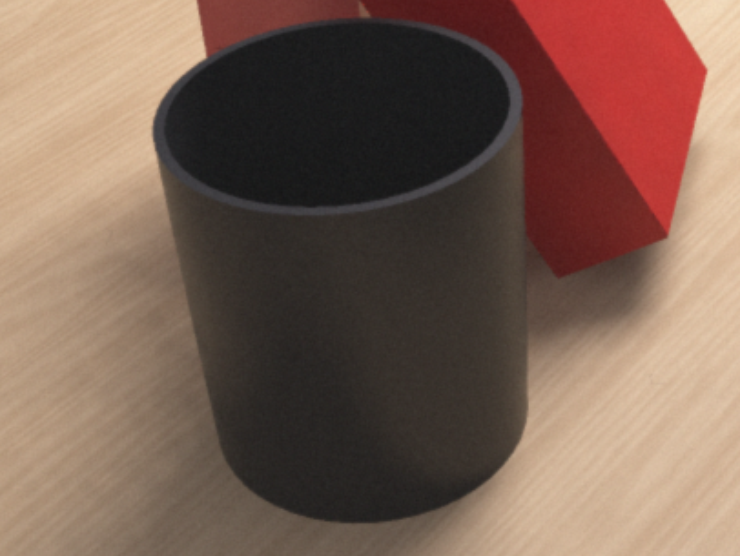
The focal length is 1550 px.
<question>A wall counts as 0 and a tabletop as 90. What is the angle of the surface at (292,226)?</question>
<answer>0°</answer>
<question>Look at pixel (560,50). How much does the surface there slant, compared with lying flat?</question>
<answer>59°</answer>
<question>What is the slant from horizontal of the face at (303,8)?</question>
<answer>90°</answer>
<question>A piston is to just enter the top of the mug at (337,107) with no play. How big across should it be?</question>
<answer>86 mm</answer>
